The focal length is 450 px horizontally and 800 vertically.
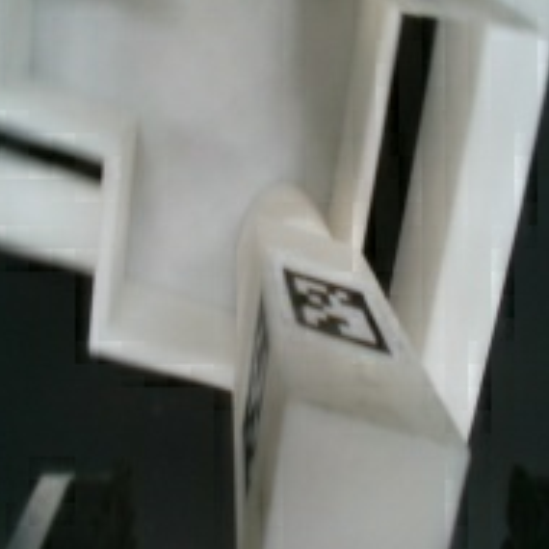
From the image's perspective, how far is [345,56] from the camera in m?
0.149

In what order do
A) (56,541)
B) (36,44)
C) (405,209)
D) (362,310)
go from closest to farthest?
(56,541)
(362,310)
(36,44)
(405,209)

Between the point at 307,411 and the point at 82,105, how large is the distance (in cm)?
9.8

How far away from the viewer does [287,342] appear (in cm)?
8.5

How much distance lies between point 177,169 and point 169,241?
0.014 m

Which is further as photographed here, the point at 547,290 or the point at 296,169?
the point at 547,290

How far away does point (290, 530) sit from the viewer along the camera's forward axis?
7.4 centimetres

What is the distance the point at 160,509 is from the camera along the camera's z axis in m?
0.172

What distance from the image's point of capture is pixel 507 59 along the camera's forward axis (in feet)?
0.414

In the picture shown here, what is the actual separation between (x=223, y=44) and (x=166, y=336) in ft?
0.179

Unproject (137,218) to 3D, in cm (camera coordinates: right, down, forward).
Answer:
(-4.5, -1.0, 15.1)

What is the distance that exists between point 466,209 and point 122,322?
0.104 meters

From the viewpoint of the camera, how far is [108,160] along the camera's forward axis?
12.2 centimetres

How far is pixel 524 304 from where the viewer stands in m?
0.175

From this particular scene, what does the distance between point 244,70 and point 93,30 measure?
0.149 ft

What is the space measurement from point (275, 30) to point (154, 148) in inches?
1.75

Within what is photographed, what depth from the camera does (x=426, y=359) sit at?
0.139 metres

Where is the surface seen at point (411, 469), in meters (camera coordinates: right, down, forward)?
(0.022, 0.018, 0.074)

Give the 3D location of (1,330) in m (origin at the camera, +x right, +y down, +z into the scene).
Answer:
(-0.089, 0.010, 0.153)

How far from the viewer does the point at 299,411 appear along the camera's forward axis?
0.071 metres

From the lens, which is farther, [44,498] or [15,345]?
[15,345]

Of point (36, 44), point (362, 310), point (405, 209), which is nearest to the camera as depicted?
point (362, 310)

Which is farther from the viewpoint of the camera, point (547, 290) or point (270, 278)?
point (547, 290)
